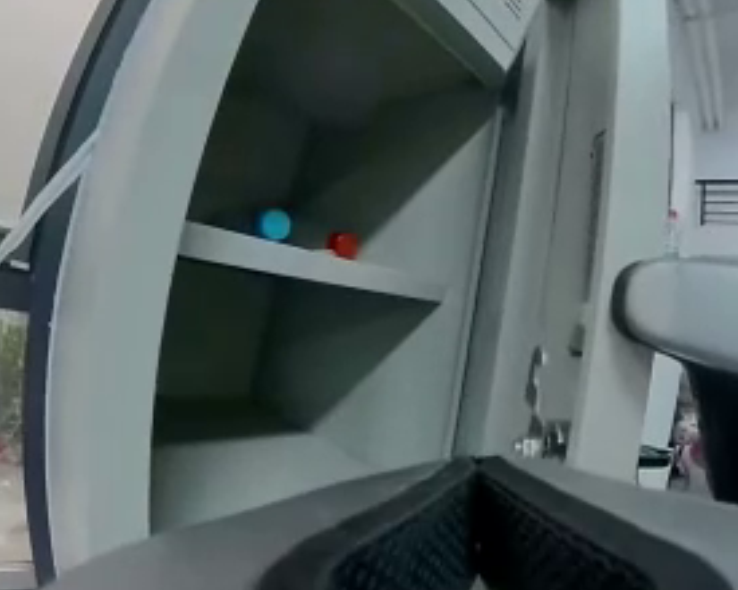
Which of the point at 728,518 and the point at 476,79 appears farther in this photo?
the point at 476,79

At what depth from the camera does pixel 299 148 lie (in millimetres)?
652

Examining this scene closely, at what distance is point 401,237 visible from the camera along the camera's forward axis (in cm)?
45.8

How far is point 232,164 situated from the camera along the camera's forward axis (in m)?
0.588

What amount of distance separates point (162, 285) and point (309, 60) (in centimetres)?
35.6

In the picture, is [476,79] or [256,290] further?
[256,290]

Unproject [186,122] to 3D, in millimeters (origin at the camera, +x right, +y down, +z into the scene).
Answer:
(-86, -77, 176)

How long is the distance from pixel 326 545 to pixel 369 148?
51.5cm

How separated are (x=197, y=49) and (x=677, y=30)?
595.7cm

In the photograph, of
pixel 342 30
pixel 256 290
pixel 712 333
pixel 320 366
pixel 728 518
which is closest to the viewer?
pixel 728 518

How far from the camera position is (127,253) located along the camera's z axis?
16.9 centimetres

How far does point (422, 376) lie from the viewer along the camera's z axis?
40.8 centimetres

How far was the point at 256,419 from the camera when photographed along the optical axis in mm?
561

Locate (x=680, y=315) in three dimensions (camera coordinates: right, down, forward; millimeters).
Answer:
(79, 7, 84)

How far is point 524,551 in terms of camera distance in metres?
0.084

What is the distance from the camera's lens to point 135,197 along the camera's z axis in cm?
16.8

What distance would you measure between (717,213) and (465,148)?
22.848 feet

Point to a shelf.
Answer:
(309, 264)
